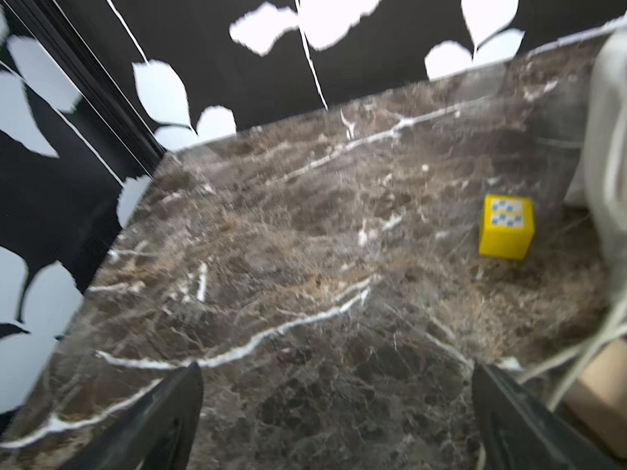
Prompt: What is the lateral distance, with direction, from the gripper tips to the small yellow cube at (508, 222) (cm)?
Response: Right 11.4 cm.

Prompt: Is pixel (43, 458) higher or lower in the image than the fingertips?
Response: Lower.

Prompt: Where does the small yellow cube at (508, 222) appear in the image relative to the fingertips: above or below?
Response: Above.

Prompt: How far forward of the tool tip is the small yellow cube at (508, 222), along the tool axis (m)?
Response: Approx. 0.102 m.

